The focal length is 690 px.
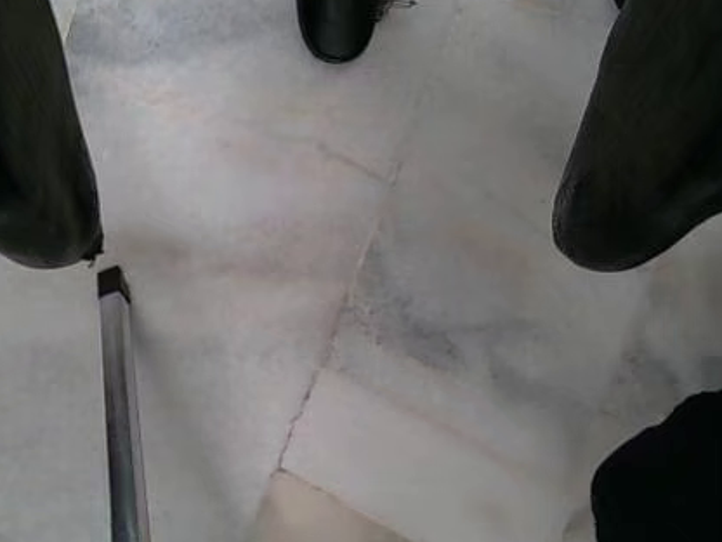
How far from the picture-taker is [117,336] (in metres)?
0.560

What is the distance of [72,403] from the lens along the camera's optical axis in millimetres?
646

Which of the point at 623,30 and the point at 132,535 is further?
the point at 132,535

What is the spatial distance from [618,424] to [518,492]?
121 mm

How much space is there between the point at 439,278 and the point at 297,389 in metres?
0.172

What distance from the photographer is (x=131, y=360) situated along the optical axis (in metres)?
0.564

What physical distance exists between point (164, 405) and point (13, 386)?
0.479 feet

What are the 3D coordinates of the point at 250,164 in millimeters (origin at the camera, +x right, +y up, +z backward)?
(-100, 96, -634)

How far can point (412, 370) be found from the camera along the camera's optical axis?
67.4 centimetres

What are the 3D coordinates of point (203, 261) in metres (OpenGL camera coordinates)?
(-0.146, 0.009, -0.639)

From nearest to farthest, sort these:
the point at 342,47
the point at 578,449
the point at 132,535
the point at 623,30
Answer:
the point at 623,30
the point at 132,535
the point at 342,47
the point at 578,449

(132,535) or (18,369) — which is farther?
(18,369)

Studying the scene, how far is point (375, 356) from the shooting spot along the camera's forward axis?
2.194 feet

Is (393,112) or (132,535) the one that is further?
(393,112)

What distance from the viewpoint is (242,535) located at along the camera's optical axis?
0.675m

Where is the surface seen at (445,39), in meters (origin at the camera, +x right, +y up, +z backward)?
(0.074, 0.205, -0.637)

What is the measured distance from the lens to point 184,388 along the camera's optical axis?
65.1cm

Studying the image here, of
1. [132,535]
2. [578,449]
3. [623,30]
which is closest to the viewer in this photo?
[623,30]

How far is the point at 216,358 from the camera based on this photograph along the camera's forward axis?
2.135 feet

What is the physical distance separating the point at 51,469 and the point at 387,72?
495mm

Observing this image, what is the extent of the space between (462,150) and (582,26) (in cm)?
15.0

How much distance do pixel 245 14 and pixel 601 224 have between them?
58.0cm

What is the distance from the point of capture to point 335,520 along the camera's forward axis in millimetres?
685
